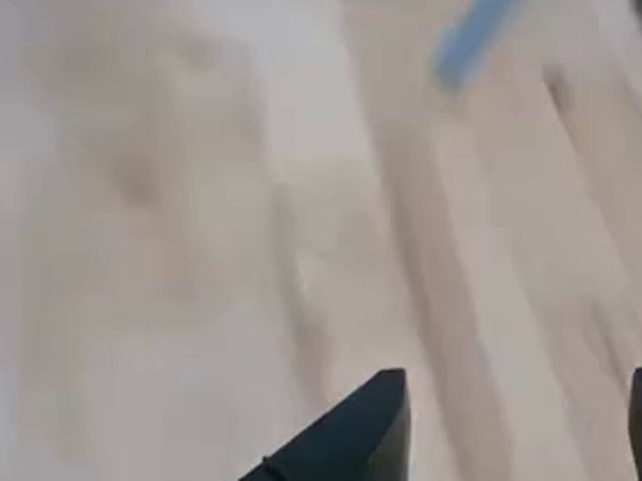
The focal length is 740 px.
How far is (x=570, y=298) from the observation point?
28.8cm

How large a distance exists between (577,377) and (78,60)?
273 mm

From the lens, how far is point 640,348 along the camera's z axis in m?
0.273

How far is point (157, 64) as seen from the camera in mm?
376

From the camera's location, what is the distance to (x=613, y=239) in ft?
1.002

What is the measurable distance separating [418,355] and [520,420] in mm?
46

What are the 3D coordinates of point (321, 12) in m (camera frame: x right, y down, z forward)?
(0.002, -0.120, 0.400)

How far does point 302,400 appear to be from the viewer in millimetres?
267

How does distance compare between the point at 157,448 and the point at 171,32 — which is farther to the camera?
the point at 171,32

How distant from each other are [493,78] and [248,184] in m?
0.138

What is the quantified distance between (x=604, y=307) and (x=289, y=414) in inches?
5.21

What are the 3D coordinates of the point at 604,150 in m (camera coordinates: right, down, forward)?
(0.136, -0.044, 0.338)

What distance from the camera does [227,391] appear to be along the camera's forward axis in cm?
27.1

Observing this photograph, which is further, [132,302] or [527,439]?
[132,302]

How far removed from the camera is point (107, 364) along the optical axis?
0.280 m

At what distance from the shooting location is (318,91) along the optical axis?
363 mm

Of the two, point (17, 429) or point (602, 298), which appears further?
point (602, 298)

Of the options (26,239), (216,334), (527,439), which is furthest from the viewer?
(26,239)

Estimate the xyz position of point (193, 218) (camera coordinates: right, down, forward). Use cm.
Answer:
(-5.0, -0.8, 31.8)

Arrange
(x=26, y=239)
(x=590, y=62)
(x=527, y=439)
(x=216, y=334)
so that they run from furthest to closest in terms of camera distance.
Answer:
(x=590, y=62)
(x=26, y=239)
(x=216, y=334)
(x=527, y=439)

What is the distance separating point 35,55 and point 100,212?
0.105 meters

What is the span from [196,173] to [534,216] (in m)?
0.148

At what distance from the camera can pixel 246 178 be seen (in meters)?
0.332
